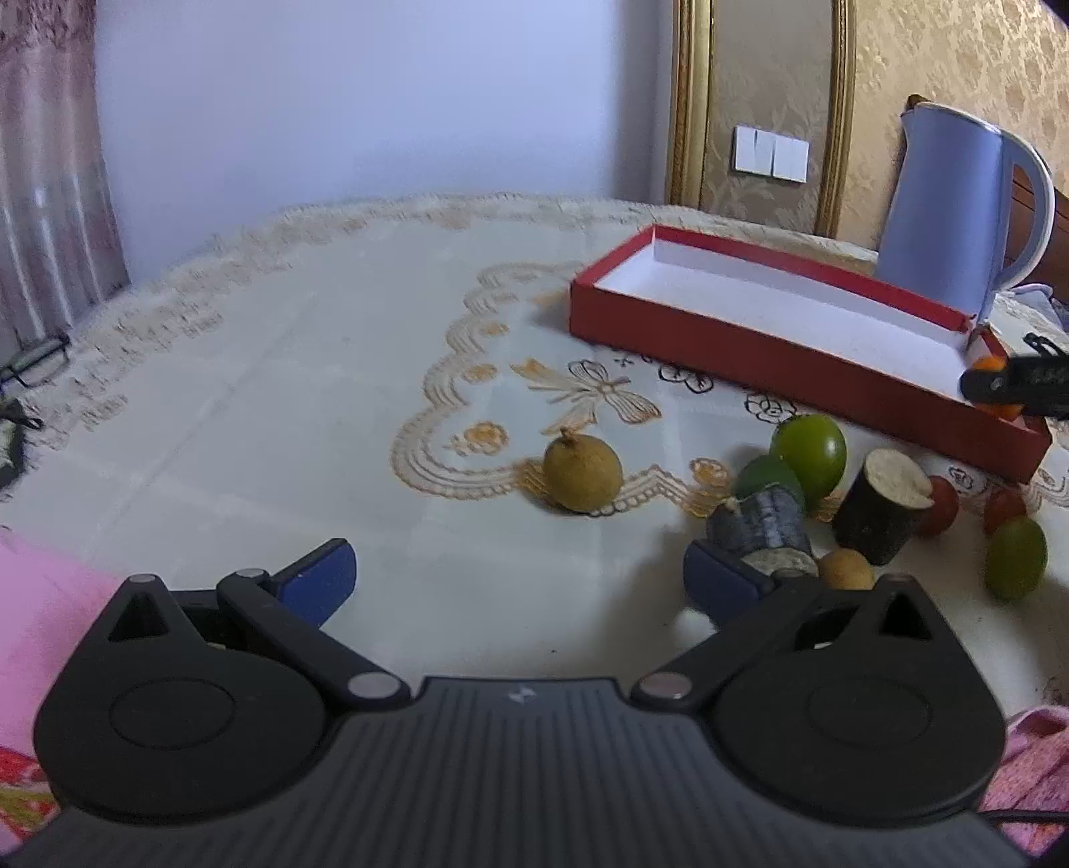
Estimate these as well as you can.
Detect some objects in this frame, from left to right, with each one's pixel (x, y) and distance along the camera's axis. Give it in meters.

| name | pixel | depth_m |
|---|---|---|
| green fruit | [582, 473] | 0.169 |
| white light switch | [745, 160] | 0.778 |
| green fruit | [764, 471] | 0.159 |
| white light switch | [765, 141] | 0.753 |
| white light switch | [790, 161] | 0.773 |
| green fruit | [814, 447] | 0.170 |
| brown round fruit | [842, 569] | 0.127 |
| red and white tray | [890, 360] | 0.283 |
| red fruit | [944, 511] | 0.150 |

